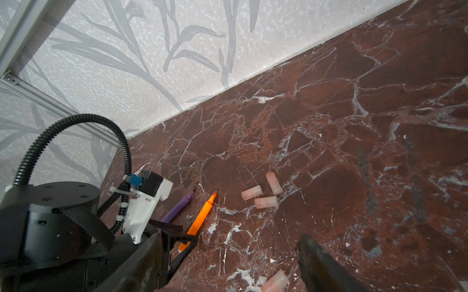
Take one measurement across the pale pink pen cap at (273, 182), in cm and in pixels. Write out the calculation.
True size ≈ 3.7 cm
Opposite edges: (269, 172), (278, 193)
Size in the image = √((278 − 269)² + (193 − 172)²) = 23 px
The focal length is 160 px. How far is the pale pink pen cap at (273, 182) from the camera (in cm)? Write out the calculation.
Depth = focal length × true size / size in the image = 160 × 3.7 / 23 = 25.7 cm
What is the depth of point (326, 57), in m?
0.367
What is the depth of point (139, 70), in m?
0.517
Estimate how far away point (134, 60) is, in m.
0.494
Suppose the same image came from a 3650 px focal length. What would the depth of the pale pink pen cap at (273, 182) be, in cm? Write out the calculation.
Depth = focal length × true size / size in the image = 3650 × 3.7 / 23 = 587.2 cm
